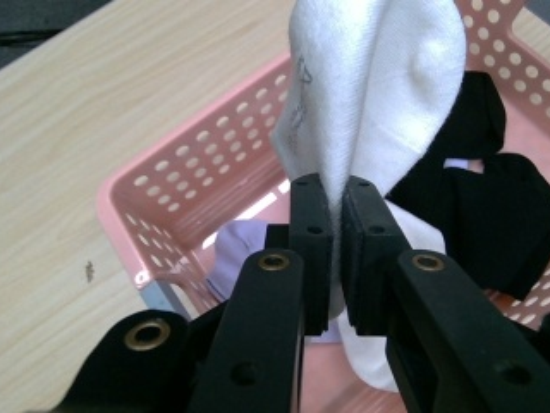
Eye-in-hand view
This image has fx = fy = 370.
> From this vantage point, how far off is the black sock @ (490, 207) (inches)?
Looks like 9.3 in.
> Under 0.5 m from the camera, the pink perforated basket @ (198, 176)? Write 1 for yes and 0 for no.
1
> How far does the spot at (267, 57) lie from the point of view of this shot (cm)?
About 32.9 cm.
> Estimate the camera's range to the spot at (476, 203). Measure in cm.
Close to 23.8 cm.
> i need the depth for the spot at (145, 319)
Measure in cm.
The depth is 6.6 cm.
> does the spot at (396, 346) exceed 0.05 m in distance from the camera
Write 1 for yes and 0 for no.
1
